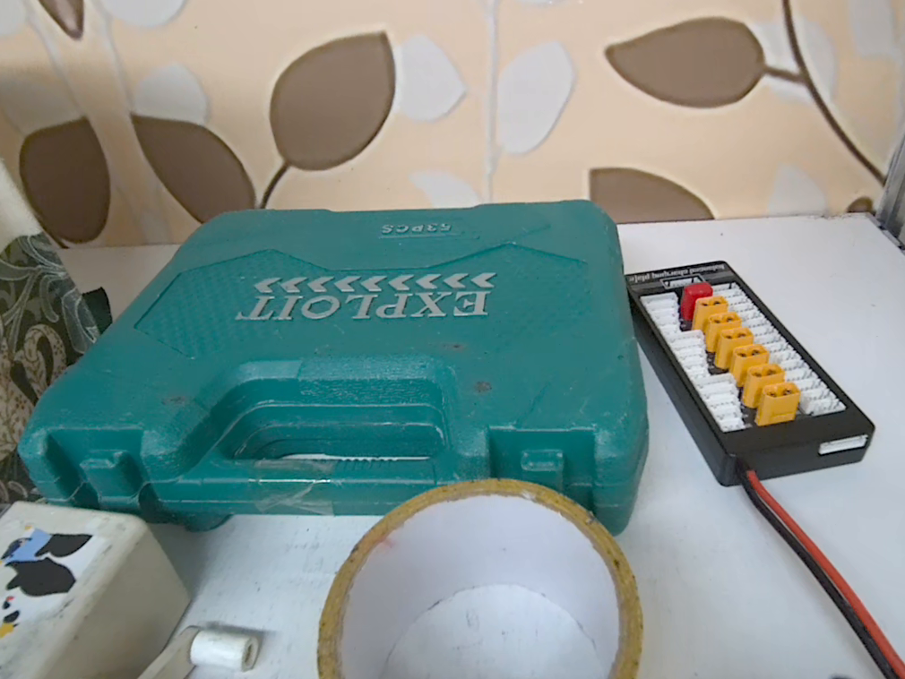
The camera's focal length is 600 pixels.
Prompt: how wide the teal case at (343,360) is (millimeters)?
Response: 234mm

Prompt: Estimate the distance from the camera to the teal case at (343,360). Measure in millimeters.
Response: 248mm

